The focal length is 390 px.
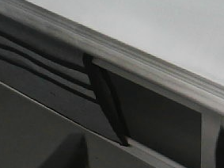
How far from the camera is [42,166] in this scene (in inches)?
3.73

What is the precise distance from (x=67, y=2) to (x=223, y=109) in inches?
5.55

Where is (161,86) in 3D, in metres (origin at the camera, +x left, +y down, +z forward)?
(-0.035, 0.002, 0.274)

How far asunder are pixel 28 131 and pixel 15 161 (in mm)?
93

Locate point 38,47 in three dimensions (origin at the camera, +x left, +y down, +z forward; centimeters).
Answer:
(8.6, -4.3, 47.3)

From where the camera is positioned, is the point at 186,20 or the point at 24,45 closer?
the point at 186,20

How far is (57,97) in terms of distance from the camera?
60.8 cm

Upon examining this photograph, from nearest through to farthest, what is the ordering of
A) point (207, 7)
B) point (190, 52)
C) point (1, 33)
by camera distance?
point (207, 7), point (190, 52), point (1, 33)

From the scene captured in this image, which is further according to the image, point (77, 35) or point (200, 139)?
point (200, 139)

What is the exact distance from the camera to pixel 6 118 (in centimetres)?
123.1

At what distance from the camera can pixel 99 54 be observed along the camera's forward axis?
294 millimetres

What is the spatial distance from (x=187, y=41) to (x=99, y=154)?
90.8cm

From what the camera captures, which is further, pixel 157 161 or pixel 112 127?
pixel 157 161

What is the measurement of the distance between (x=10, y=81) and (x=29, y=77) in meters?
0.104

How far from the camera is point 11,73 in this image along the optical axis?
63.4cm

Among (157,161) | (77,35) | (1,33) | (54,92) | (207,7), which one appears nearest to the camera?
(207,7)

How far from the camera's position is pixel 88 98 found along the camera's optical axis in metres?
0.520

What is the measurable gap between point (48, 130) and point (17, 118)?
4.39 inches

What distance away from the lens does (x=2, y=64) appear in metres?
0.610

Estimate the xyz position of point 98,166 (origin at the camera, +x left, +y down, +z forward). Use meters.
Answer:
(0.035, 0.228, 1.112)

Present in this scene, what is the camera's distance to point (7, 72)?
0.643 meters

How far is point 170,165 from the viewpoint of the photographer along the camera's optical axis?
2.097ft
